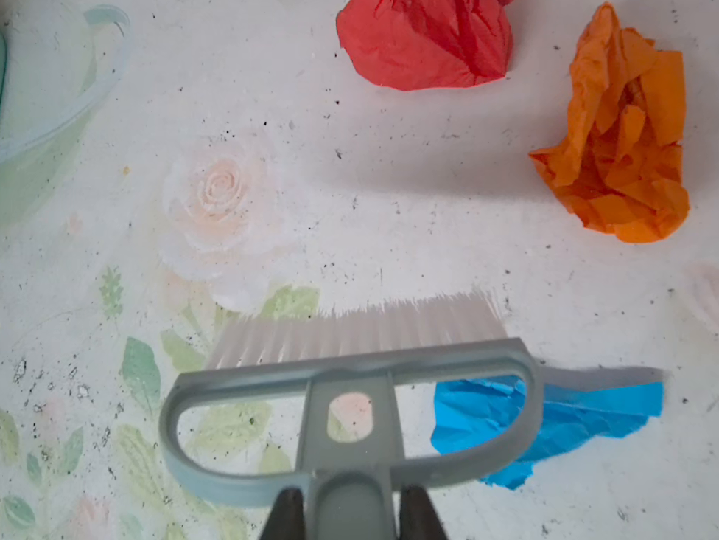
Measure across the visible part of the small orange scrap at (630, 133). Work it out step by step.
Actual size ≈ 8.2 cm
Edges: (590, 228), (665, 51)
Size in the image = √((665 − 590)² + (228 − 51)²) = 192 px
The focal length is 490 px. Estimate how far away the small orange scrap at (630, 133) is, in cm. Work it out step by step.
Depth = focal length × actual size / size in the image = 490 × 8.2 / 192 = 20.9 cm
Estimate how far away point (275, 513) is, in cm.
8.1
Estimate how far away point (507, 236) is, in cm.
25.3
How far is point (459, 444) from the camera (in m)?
0.232
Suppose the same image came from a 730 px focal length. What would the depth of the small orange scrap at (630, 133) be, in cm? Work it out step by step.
Depth = focal length × actual size / size in the image = 730 × 8.2 / 192 = 31.2 cm
